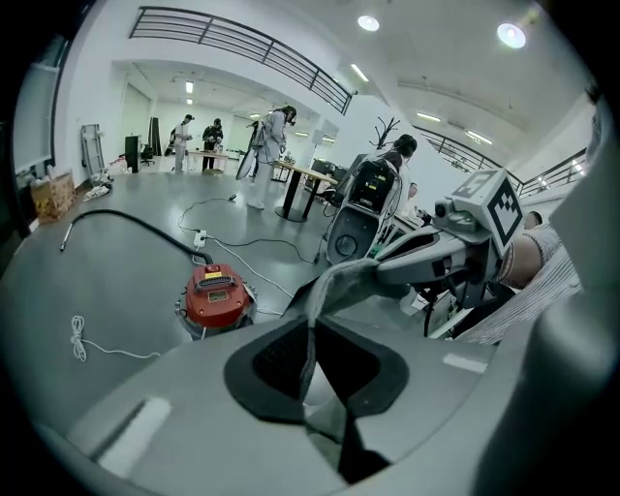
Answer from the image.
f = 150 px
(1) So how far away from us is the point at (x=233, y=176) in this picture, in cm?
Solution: 314.2 cm
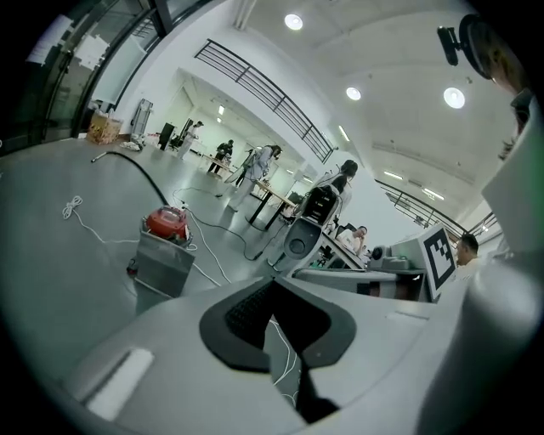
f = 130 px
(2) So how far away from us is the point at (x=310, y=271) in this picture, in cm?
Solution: 11.7 cm
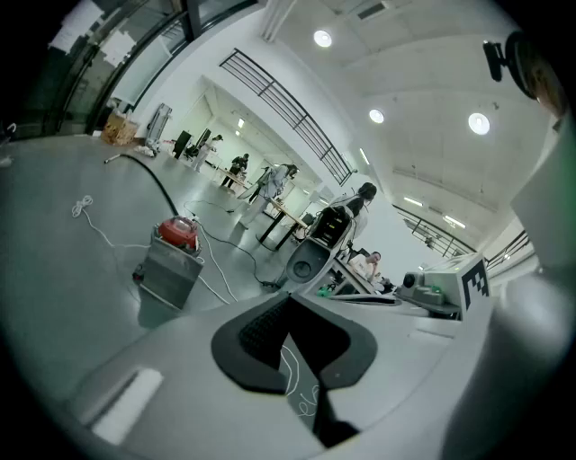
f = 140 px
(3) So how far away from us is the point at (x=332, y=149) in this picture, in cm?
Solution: 478.5 cm
